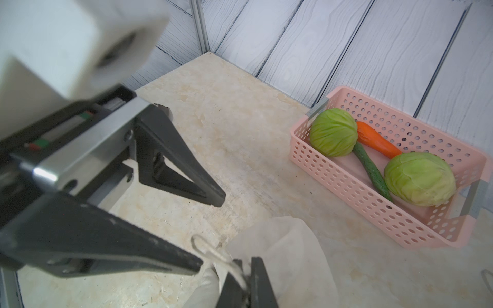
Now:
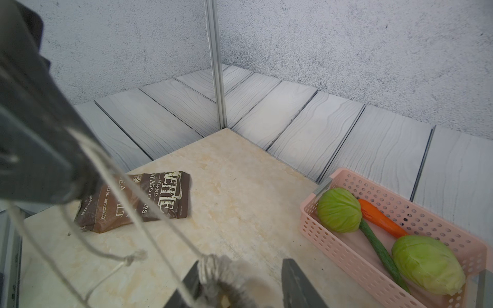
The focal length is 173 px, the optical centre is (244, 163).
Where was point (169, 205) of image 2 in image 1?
hidden
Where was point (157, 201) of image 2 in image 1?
hidden
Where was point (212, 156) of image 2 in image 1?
[193, 86]
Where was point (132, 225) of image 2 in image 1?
hidden
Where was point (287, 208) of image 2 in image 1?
[278, 136]
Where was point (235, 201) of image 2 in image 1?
[221, 133]
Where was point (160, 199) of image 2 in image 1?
hidden
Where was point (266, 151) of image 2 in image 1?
[255, 77]
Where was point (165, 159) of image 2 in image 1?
[139, 93]
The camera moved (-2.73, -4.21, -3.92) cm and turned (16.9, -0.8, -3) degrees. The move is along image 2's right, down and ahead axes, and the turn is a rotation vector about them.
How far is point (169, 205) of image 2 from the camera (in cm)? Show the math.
In image 1: hidden, so can't triangulate
Depth by eye ~ 44.6 cm
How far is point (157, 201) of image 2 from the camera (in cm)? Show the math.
In image 1: hidden, so can't triangulate
Depth by eye ~ 45.0 cm
